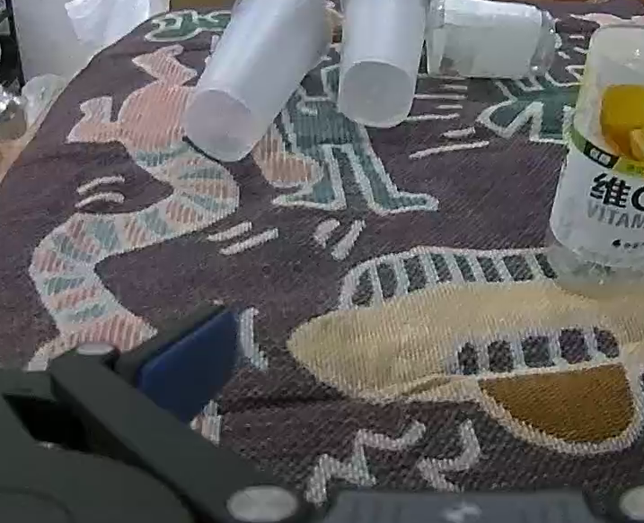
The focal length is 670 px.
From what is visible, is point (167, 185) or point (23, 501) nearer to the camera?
point (23, 501)

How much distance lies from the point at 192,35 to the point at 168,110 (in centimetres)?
18.6

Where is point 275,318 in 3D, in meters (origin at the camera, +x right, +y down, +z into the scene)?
(-0.022, 0.027, 0.316)

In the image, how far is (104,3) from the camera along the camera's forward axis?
1634mm

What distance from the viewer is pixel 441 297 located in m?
0.32

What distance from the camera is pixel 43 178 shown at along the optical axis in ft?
1.37

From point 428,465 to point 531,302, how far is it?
0.11 metres

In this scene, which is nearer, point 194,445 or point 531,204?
point 194,445

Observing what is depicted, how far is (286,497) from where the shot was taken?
0.07 meters

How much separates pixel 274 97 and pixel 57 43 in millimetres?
1720

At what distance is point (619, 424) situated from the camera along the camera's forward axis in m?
0.25

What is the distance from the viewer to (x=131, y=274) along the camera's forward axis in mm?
342

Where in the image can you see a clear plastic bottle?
(489, 37)

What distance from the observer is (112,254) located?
0.36 metres

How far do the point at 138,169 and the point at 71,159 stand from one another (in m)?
0.05

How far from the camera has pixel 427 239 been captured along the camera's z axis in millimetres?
357

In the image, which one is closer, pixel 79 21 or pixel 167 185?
pixel 167 185

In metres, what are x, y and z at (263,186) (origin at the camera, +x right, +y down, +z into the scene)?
(-0.036, -0.046, 0.411)
